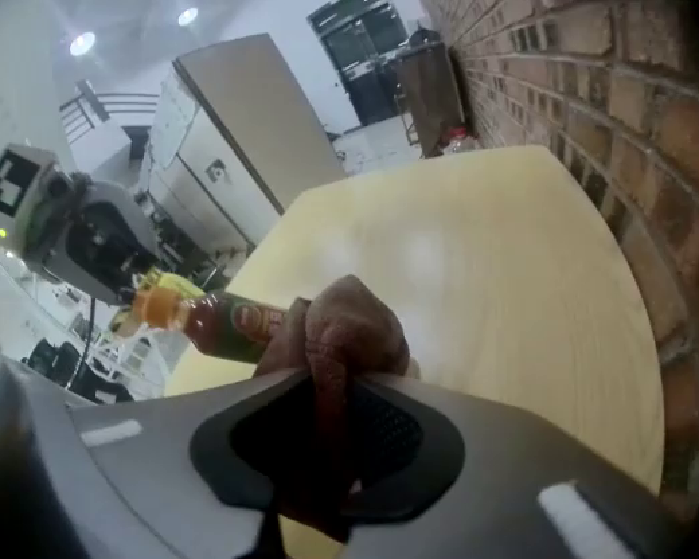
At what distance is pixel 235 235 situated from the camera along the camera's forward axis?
2.27 meters

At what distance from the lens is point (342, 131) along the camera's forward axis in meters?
4.38

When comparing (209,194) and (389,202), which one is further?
(209,194)

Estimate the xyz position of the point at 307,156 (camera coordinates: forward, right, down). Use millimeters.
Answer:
(1624, -369, -1113)

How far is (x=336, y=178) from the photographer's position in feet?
6.41

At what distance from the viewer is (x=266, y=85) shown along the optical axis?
115.1 centimetres

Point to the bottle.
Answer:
(230, 321)

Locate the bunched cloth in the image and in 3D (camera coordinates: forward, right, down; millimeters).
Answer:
(342,325), at (103, -4, 24)

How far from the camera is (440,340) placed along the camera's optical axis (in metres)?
0.17

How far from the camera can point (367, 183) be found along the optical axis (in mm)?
423

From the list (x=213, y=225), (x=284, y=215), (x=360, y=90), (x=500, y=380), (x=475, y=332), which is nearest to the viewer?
(x=500, y=380)

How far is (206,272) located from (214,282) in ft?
0.53

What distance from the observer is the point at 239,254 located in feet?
8.14

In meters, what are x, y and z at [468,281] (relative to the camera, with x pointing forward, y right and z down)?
(0.192, 0.120, 0.003)

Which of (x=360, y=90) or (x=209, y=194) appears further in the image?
(x=360, y=90)

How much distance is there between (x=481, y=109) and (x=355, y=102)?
4515 mm

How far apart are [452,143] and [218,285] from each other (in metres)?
2.56

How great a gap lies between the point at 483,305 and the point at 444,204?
0.17m

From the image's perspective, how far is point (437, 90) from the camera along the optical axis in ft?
3.69
